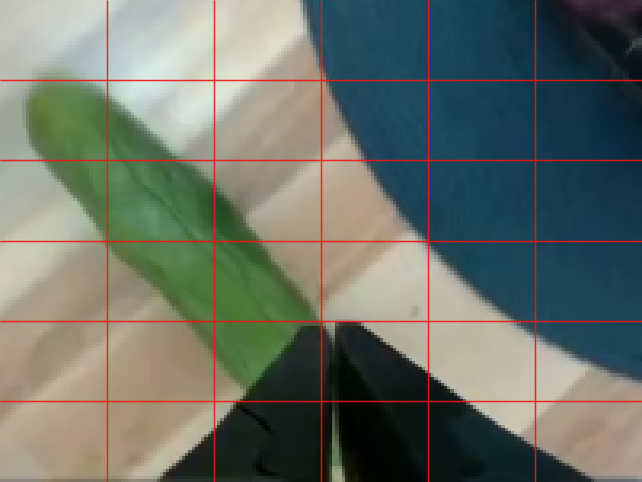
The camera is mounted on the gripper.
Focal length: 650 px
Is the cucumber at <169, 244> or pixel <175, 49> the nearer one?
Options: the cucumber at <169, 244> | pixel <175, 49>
the cucumber at <169, 244>
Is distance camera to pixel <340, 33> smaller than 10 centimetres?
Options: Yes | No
No
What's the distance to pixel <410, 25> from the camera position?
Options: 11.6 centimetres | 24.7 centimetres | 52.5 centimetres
24.7 centimetres
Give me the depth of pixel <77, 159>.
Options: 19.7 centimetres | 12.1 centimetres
19.7 centimetres
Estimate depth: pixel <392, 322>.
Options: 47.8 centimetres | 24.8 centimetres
24.8 centimetres
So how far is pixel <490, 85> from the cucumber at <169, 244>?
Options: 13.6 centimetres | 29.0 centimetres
13.6 centimetres
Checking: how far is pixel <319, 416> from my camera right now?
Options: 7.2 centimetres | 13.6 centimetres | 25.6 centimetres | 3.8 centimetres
7.2 centimetres
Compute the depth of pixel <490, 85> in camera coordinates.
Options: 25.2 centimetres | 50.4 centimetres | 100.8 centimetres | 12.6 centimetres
25.2 centimetres
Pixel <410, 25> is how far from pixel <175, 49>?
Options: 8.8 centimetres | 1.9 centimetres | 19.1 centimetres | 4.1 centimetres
8.8 centimetres
